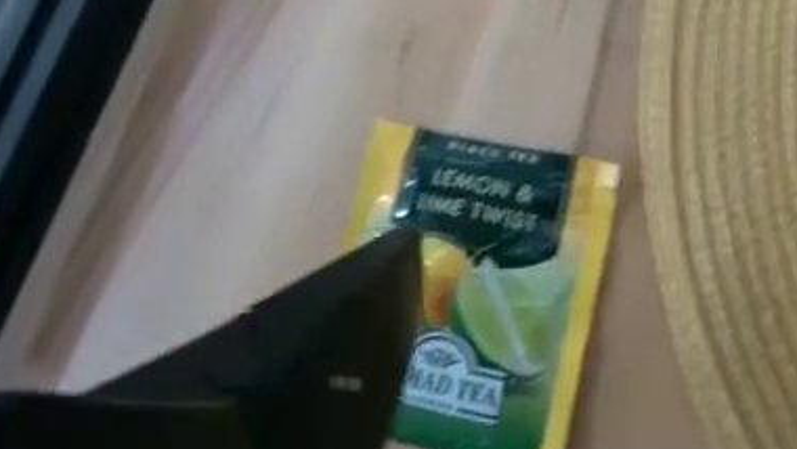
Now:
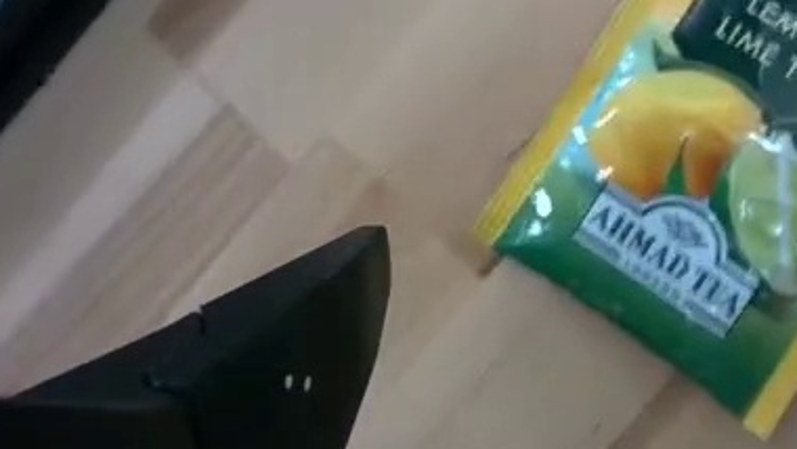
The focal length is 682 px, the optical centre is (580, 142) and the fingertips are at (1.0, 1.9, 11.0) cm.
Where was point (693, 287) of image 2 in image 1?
[459, 396]
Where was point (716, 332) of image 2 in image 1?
[488, 422]
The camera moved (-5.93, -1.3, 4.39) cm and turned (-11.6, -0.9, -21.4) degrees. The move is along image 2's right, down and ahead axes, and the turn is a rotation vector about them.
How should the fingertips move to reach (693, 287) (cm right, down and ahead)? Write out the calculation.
Match in image 1: (459, 396)
Lens distortion: small
Without the rotation = (459, 396) rotated by (11.6, 0.9, 21.4) degrees = (420, 195)
Parallax in x = 420 - 693 = -273 px
Pixels from centre = 420 - 580 = -160 px
Depth = (focal length * move right - pixels from centre * move ahead) / parallax = (682 * (-5.93) - (-160) * 4.39) / (-273) = (-4044.26 - (-702.4)) / (-273) = -3341.86 / (-273) = 12.2 cm
Right of the camera = (x - centre x) * depth / focal length = (693 - 580) * 12.2 / 682 = 2.0 cm
Down from the camera = (y - centre y) * depth / focal length = (287 - 142) * 12.2 / 682 = 2.6 cm
From the fingertips = (right, down, depth) - fingertips = (2.0, 2.6, 12.2) - (1.0, 1.9, 11.0) = (1.0, 0.7, 1.2) cm
Between the fingers? maybe
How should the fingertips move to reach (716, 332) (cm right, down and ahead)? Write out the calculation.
Match in image 1: (488, 422)
Lens distortion: small
Without the rotation = (488, 422) rotated by (11.6, 0.9, 21.4) degrees = (437, 227)
Parallax in x = 437 - 716 = -279 px
Pixels from centre = 437 - 580 = -143 px
Depth = (focal length * move right - pixels from centre * move ahead) / parallax = (682 * (-5.93) - (-143) * 4.39) / (-279) = (-4044.26 - (-627.77)) / (-279) = -3416.49 / (-279) = 12.2 cm
Right of the camera = (x - centre x) * depth / focal length = (716 - 580) * 12.2 / 682 = 2.4 cm
Down from the camera = (y - centre y) * depth / focal length = (332 - 142) * 12.2 / 682 = 3.4 cm
From the fingertips = (right, down, depth) - fingertips = (2.4, 3.4, 12.2) - (1.0, 1.9, 11.0) = (1.4, 1.5, 1.2) cm
Between the fingers? no
